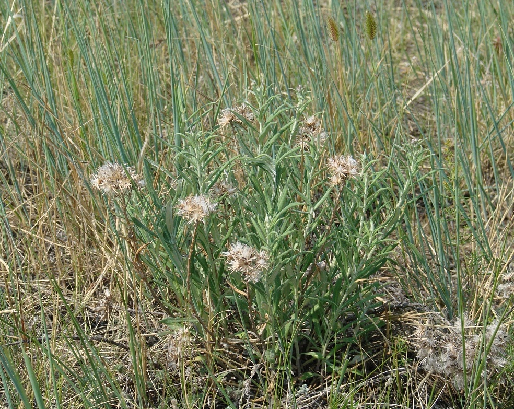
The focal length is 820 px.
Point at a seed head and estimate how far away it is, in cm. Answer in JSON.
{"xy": [116, 179], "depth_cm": 69.4}
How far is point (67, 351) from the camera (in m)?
0.83
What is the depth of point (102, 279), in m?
0.96
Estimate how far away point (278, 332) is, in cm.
77.4
